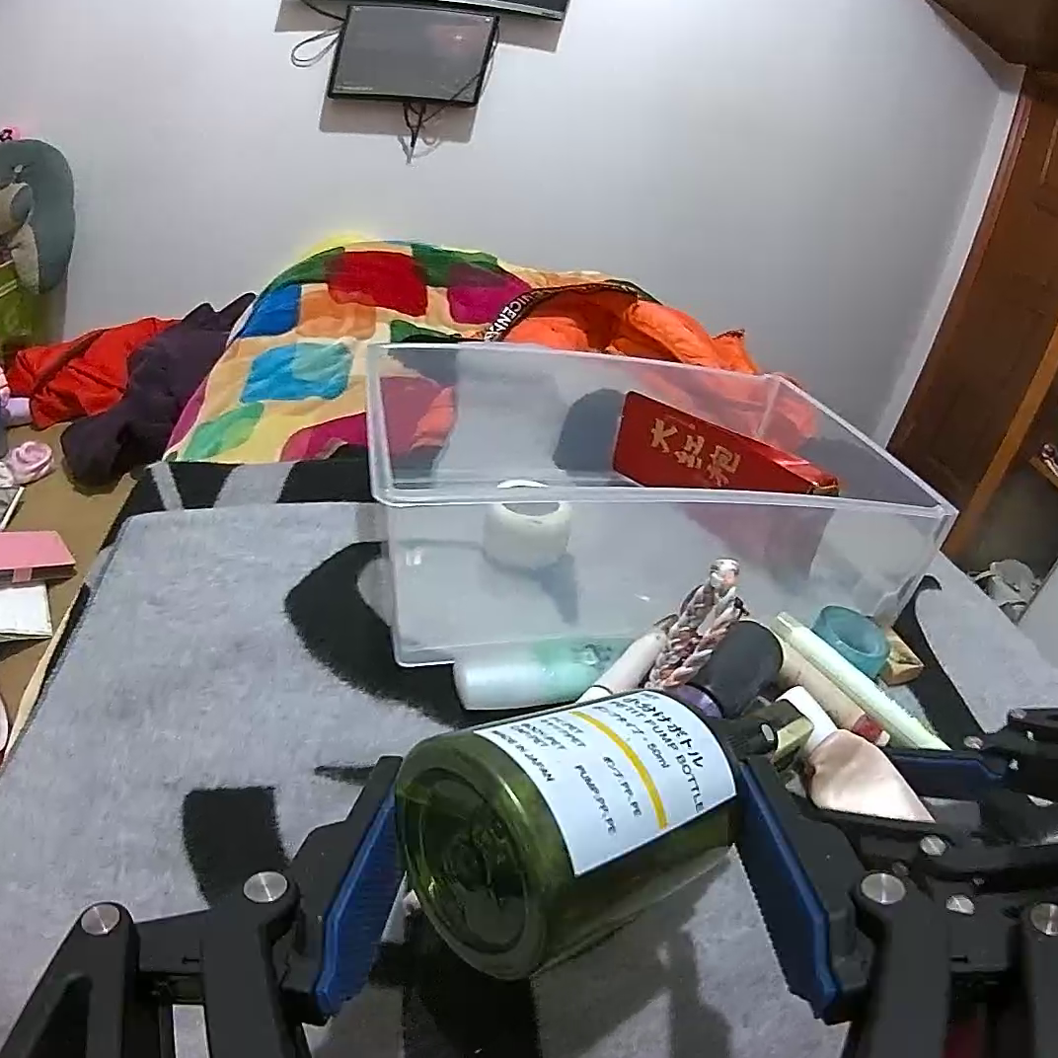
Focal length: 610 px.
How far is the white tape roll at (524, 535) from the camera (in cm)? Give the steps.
Real span ≈ 2.7 cm
Edges: (484, 533), (569, 536)
Span in pixels = √((569 − 484)² + (536 − 533)²) = 85 px
Depth = focal length × real span / span in pixels = 610 × 2.7 / 85 = 19.4 cm
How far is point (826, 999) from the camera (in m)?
0.06
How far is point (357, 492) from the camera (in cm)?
30.7
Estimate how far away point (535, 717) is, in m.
0.10
